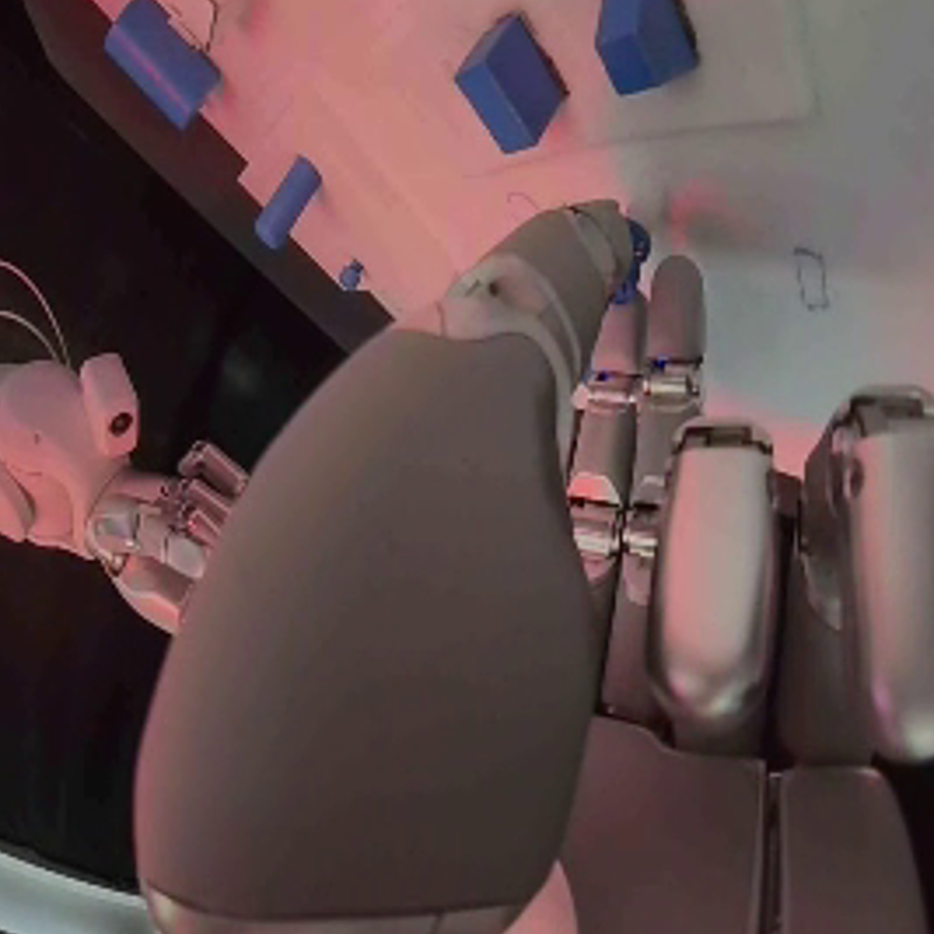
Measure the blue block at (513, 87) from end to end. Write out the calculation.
Physical size: about 2.2 cm
Endpoints: (481, 39), (543, 132)
Size in the image = sqrt((543 - 481)^2 + (132 - 39)^2) = 112 px
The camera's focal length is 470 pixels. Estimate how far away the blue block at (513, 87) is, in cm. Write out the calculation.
Depth = focal length * physical size / size in the image = 470 * 2.2 / 112 = 9.2 cm
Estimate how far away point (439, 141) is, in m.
0.149
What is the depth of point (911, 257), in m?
0.085
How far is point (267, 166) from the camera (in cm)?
23.3
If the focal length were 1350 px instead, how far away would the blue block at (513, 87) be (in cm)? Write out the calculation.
Depth = focal length * physical size / size in the image = 1350 * 2.2 / 112 = 26.5 cm
